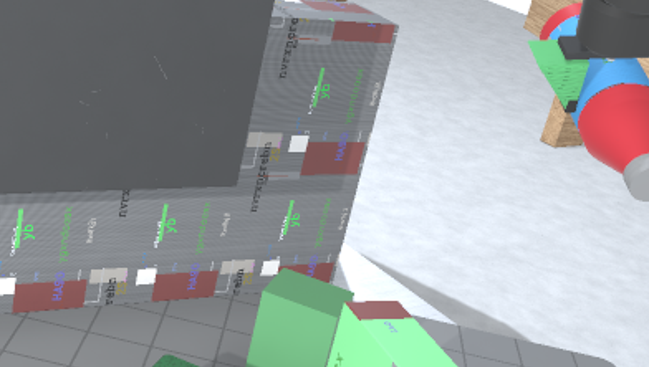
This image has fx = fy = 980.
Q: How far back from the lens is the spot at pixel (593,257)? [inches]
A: 105.9
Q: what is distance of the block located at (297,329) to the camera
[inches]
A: 22.6
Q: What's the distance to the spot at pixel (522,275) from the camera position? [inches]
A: 97.5
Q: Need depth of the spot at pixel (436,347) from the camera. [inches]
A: 19.2
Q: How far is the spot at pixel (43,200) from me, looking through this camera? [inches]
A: 22.2
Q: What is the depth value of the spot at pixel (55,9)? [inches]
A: 17.3
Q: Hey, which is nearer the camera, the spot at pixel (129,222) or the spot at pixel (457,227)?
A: spot at pixel (129,222)
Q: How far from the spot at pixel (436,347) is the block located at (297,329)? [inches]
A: 4.4
